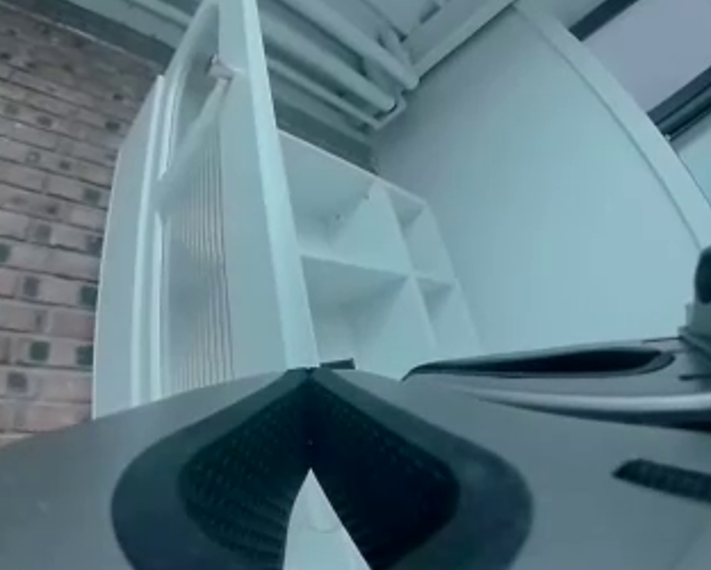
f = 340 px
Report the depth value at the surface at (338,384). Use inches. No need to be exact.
Depth: 4 inches.
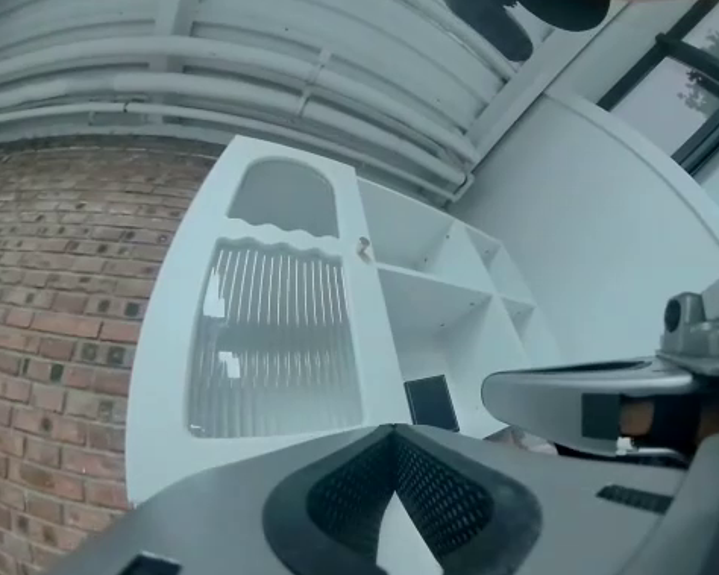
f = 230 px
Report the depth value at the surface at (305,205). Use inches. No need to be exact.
Depth: 16 inches.
